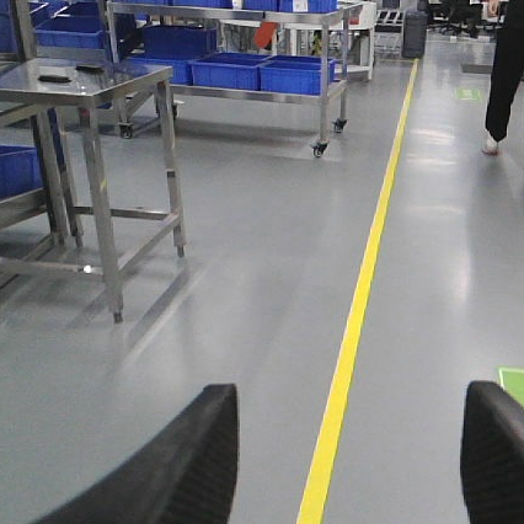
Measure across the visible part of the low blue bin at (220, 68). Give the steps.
Physical span ≈ 47.4 cm
Edge pixels: (190, 66), (259, 72)
Apparent span = √((259 - 190)² + (72 - 66)²) = 69 px
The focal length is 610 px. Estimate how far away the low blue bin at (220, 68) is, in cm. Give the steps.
Distance = focal length · physical span / apparent span = 610 · 47.4 / 69 = 419.0 cm
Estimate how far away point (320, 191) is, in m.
3.478
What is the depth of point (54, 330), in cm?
207.0
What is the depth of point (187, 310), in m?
2.222
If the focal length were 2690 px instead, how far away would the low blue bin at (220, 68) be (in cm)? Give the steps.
Distance = focal length · physical span / apparent span = 2690 · 47.4 / 69 = 1847.9 cm
